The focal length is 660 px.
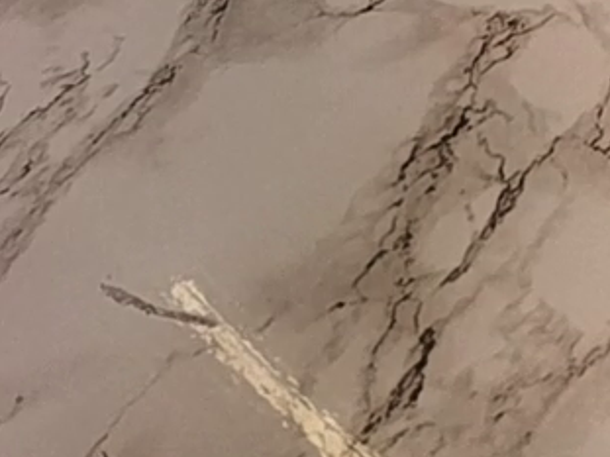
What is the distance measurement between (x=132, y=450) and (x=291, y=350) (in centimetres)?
3.7

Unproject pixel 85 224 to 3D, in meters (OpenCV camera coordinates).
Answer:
(-0.052, 0.000, 0.152)

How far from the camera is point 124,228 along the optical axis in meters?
0.15

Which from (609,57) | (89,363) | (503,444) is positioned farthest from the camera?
(609,57)

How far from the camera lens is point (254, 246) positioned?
0.467 ft

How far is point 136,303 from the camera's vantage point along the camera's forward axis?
138 mm

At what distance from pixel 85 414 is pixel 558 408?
0.09m

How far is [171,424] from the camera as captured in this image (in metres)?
0.12

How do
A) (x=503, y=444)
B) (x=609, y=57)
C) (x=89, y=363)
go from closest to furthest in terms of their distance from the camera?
(x=503, y=444) < (x=89, y=363) < (x=609, y=57)

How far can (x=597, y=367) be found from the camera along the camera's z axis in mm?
116

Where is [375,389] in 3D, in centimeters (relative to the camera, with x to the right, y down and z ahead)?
(1.3, 3.0, 12.1)

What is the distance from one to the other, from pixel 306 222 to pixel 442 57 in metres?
0.06

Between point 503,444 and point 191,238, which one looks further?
point 191,238

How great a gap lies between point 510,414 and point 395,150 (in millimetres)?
66

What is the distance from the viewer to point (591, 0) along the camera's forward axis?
0.17m

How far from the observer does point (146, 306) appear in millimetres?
138

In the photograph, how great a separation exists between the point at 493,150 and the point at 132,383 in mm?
94

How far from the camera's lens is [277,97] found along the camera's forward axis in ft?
0.54

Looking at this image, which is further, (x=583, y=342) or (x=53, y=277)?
(x=53, y=277)

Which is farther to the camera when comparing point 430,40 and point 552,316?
point 430,40

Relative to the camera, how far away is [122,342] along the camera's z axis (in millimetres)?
134

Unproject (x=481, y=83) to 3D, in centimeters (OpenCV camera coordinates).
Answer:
(4.4, -3.6, 15.8)

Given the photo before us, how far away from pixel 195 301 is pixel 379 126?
0.195ft
